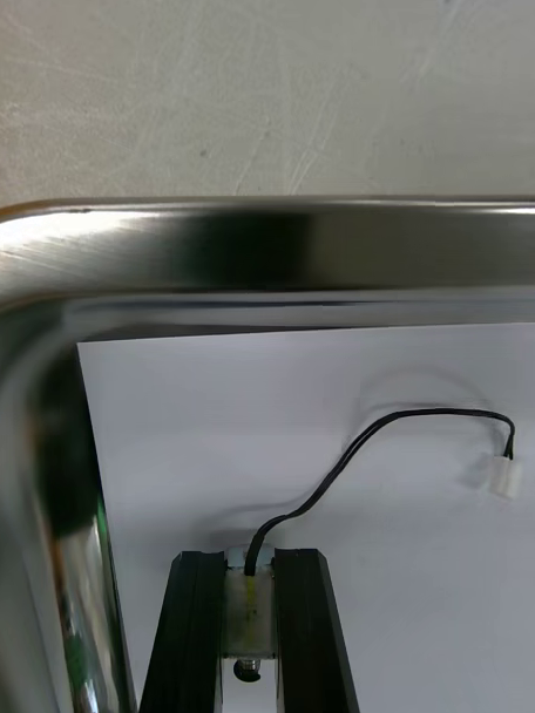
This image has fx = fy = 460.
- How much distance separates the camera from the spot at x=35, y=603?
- Approx. 9.4 centimetres.
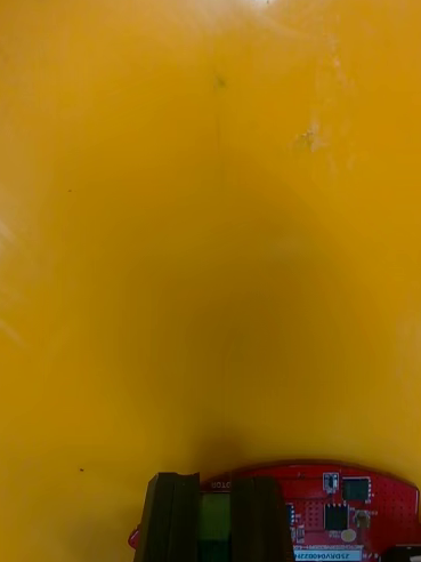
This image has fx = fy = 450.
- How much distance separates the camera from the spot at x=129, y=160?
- Approx. 8.0 centimetres.
